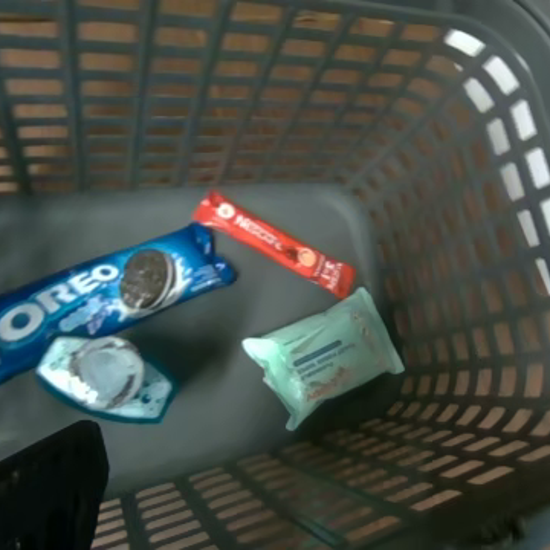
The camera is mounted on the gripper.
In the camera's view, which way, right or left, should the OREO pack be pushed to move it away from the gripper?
left
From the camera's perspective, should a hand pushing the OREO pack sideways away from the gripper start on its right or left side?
right
